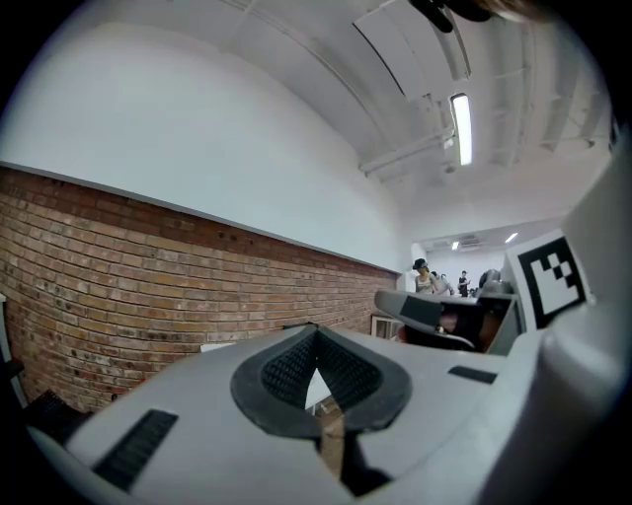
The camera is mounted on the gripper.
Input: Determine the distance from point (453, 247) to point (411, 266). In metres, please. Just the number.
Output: 2.20
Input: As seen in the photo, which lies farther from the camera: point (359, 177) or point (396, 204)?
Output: point (396, 204)
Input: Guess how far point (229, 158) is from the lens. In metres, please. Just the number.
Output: 0.73
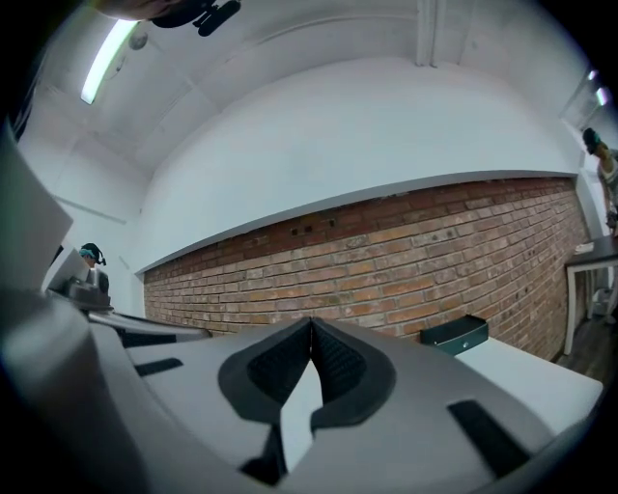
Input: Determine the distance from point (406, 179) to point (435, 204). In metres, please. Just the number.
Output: 0.24
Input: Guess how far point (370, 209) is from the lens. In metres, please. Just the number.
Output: 0.66
